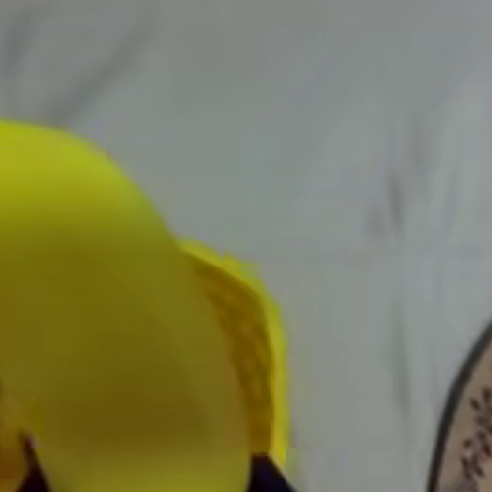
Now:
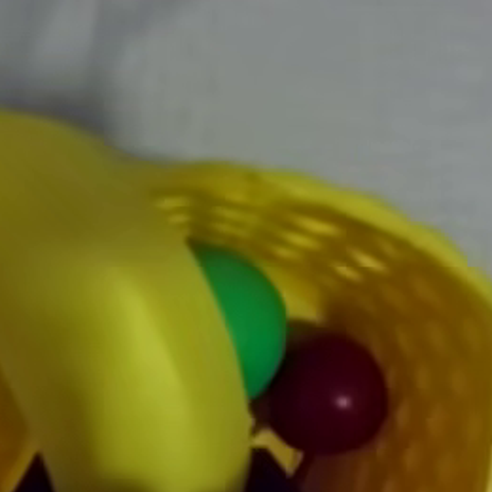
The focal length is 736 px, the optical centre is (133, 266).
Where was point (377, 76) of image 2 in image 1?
[201, 166]
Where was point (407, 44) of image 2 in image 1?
[222, 140]
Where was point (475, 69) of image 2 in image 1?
[276, 148]
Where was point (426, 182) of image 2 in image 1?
[245, 235]
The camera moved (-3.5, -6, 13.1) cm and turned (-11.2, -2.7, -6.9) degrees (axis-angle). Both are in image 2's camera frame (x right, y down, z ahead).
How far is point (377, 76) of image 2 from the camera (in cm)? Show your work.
Match in image 1: (201, 166)
Lens distortion: too large to triangulate
Depth ~ 31.9 cm
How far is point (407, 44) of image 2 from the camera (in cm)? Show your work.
Match in image 1: (222, 140)
Lens distortion: too large to triangulate
Depth ~ 31.8 cm
